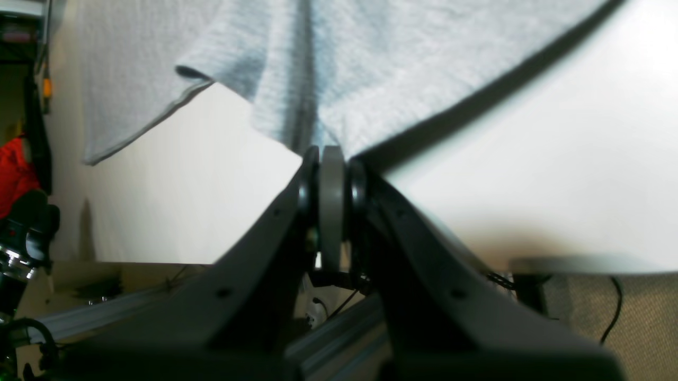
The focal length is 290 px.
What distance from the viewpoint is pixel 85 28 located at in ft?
1.30

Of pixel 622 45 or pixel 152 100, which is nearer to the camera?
pixel 622 45

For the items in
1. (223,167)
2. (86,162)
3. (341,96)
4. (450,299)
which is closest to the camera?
(450,299)

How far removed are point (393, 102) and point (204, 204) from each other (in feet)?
0.55

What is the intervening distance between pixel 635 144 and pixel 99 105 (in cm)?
50.5

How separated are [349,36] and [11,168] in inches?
81.48

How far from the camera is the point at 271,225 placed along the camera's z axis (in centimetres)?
7.8

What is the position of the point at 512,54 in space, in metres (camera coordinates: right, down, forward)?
(0.047, -0.037, 0.079)

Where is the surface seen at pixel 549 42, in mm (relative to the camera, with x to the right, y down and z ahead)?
(56, -40, 76)

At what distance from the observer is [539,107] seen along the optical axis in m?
0.08

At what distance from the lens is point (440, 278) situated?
0.06 meters

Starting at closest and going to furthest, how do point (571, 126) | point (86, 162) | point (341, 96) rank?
point (571, 126) < point (341, 96) < point (86, 162)

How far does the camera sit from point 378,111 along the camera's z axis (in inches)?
4.09

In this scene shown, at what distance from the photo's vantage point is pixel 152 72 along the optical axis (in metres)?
0.26

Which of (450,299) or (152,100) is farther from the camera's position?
(152,100)

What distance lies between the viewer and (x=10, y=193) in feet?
4.58

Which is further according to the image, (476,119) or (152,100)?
(152,100)

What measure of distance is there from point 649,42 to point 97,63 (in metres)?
0.50

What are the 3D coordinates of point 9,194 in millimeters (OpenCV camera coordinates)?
(-1622, 20, 1392)

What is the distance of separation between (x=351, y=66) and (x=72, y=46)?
57.6cm

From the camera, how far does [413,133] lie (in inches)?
3.90

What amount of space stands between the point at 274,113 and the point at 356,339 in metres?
0.22

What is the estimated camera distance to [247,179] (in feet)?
0.58
